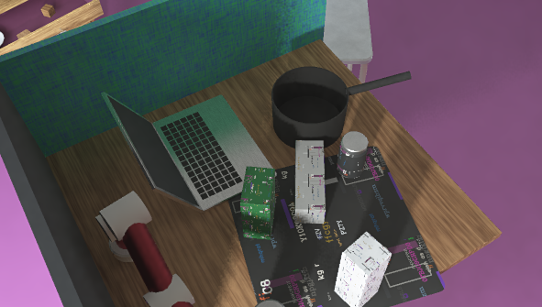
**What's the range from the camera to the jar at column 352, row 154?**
The jar at column 352, row 154 sits about 1.33 m away.

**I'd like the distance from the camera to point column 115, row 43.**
Roughly 1.33 m.

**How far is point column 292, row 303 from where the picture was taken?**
Roughly 1.22 m.

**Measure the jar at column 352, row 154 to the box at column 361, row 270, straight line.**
roughly 0.35 m

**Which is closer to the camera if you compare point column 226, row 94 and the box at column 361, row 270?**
The box at column 361, row 270 is nearer.

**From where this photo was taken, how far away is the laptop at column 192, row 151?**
The laptop at column 192, row 151 sits about 1.45 m away.

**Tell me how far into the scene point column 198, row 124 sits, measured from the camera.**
About 1.51 m.

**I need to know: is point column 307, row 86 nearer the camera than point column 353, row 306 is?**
No.

